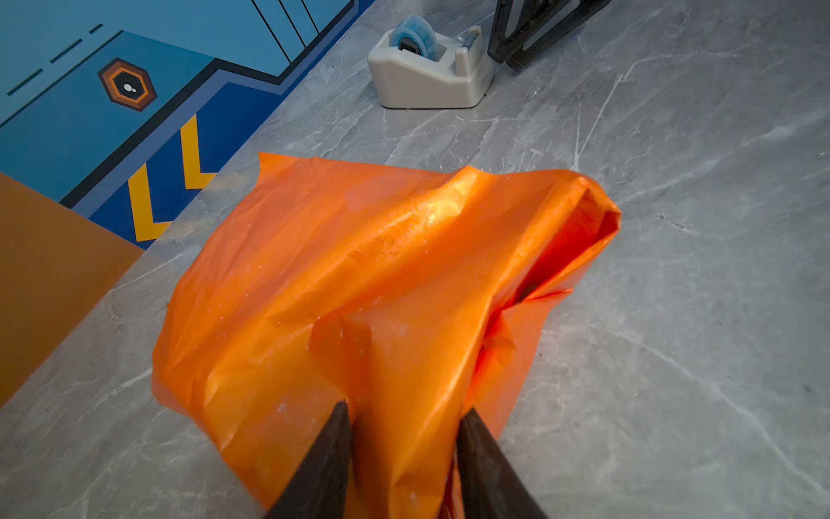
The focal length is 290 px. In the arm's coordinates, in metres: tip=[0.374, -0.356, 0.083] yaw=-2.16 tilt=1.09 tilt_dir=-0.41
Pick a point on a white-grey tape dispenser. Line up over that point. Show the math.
White-grey tape dispenser: at (431, 76)
Where the gripper would land: (402, 423)
Offset right in the picture: about 0.019 m
Offset up in the picture: about 0.267 m
Picture right, in the arm's axes = (cos(yaw), sin(yaw)) = (cos(-2.16), sin(-2.16)) = (-0.556, -0.831)
Picture up, in the arm's axes = (-sin(yaw), cos(yaw)) = (0.831, -0.556)
Move = offset right * picture right + offset up * picture up = 0.019 * (-0.556, -0.831) + 0.267 * (0.831, -0.556) = (0.211, -0.164) m
Goal = tip + move = (0.374, -0.356) + (0.211, -0.164) = (0.585, -0.520) m
Length of the move = sqrt(0.211^2 + (-0.164)^2) = 0.267 m
Lined up already (within 0.02 m)? 0.267 >= 0.02, so no
